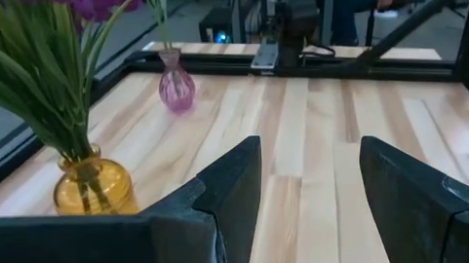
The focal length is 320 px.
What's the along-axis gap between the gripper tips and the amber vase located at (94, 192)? 5.5 in
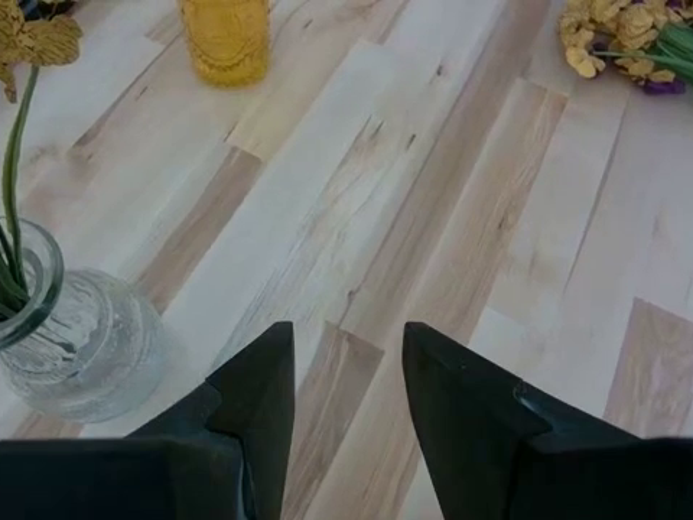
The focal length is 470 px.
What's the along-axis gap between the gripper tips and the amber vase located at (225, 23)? 10.1 in
